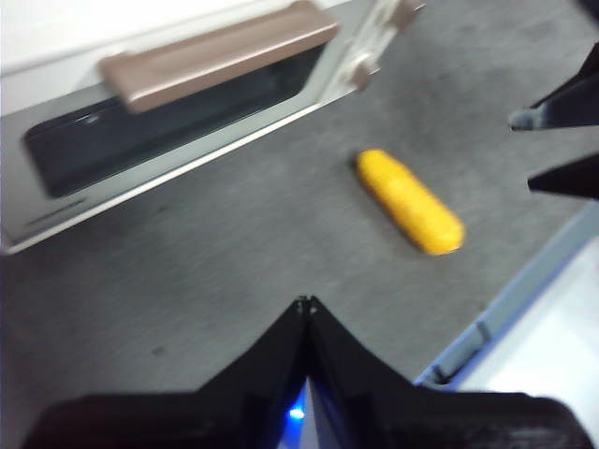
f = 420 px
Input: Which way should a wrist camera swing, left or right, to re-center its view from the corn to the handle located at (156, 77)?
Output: Left
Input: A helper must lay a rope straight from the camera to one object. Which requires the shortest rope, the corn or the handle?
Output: The handle
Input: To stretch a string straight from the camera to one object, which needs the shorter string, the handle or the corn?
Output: The handle
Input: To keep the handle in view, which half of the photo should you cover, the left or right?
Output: Right
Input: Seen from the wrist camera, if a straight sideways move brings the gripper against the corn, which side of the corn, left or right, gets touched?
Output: Left
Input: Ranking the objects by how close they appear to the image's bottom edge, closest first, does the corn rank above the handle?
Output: Yes
